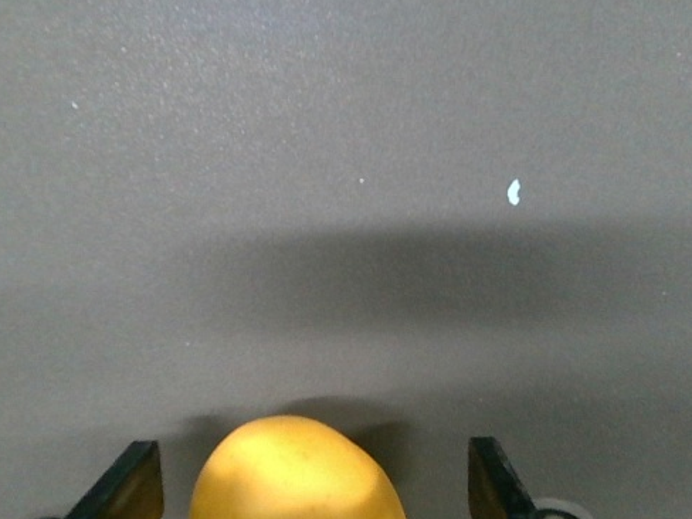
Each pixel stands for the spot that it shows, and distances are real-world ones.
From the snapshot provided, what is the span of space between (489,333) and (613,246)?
0.046 m

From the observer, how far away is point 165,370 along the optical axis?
0.172m

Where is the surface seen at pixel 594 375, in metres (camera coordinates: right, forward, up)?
(0.079, 0.172, -0.037)

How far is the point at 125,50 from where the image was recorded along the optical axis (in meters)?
0.157

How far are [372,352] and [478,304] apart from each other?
36 mm

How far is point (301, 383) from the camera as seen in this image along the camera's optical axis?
172mm

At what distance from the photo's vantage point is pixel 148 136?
0.160 meters

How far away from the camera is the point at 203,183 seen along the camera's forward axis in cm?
16.3

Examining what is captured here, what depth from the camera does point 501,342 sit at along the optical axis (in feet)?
0.558

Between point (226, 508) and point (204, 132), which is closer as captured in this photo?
point (226, 508)

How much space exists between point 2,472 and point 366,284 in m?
0.135

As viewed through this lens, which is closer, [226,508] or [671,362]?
[226,508]

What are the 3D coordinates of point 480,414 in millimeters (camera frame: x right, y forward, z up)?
(43, 174, -50)

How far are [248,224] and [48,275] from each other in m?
0.064

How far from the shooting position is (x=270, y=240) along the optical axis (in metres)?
0.165

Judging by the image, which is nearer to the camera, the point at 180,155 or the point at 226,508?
the point at 226,508

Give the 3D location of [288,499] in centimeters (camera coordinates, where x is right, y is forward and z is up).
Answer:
(-1.4, 13.5, -6.0)

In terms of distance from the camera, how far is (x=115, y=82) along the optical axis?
158 mm

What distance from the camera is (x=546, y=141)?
160mm

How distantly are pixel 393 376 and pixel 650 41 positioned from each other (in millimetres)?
123

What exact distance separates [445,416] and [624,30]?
0.126 meters
